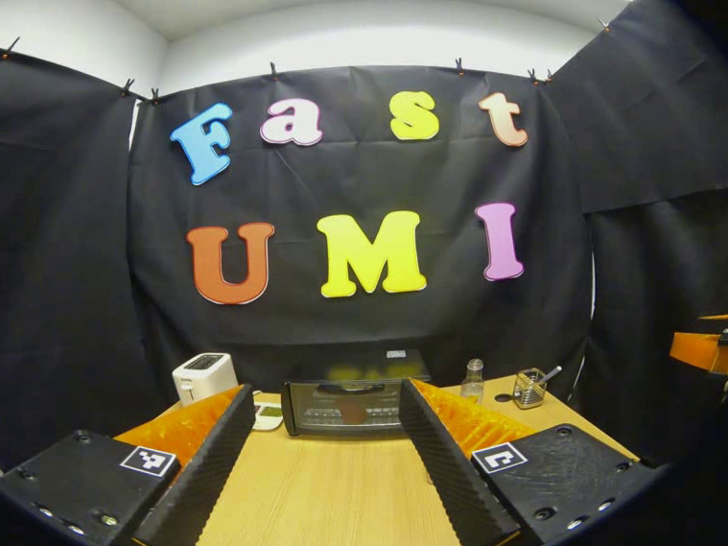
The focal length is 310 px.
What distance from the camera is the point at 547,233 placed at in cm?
95.8

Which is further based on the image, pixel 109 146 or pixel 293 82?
pixel 293 82

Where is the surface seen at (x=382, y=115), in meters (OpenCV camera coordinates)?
(0.081, -0.638, 0.969)

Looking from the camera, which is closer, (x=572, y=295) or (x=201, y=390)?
(x=201, y=390)

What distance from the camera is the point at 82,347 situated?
609 millimetres

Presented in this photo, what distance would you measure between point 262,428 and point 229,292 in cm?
49.3

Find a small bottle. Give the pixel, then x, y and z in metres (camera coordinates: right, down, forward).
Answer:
[474, 379], at (0.262, 0.282, 0.645)

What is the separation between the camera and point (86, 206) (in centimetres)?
64.9

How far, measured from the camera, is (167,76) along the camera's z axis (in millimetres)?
1044

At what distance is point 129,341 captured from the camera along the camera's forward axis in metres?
0.781

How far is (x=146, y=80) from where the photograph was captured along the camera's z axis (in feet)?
3.295

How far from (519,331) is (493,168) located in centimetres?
64.5

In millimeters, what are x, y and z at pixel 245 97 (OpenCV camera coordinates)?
(-449, -784, 951)

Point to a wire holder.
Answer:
(530, 388)

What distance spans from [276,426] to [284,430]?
0.022 m

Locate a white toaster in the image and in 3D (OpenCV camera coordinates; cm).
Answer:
(203, 376), at (-39.6, 30.7, 66.1)

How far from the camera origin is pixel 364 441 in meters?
0.608

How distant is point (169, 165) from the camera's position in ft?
2.949

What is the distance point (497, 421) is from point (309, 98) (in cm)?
120.7

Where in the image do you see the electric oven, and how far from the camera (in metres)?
(345, 405), 0.609 metres

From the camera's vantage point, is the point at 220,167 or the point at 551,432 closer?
the point at 551,432

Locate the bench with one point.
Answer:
(332, 509)
